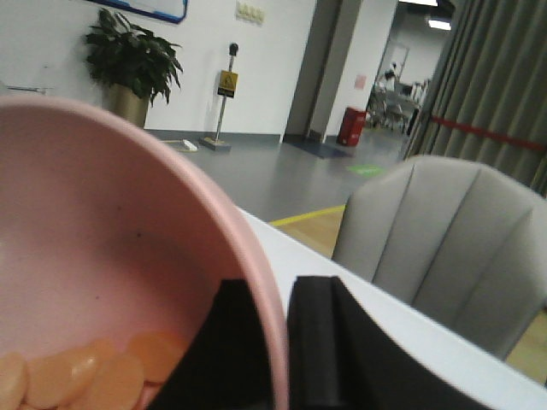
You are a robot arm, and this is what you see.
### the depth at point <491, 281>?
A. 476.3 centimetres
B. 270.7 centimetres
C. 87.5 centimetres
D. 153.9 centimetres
C. 87.5 centimetres

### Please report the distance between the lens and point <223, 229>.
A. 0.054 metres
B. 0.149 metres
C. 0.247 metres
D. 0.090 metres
D. 0.090 metres

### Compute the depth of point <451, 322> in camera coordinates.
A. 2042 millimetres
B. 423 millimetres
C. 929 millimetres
C. 929 millimetres

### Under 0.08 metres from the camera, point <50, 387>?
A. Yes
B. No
B. No

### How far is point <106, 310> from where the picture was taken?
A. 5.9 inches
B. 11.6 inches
A. 5.9 inches

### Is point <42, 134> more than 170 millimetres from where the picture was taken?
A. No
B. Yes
A. No

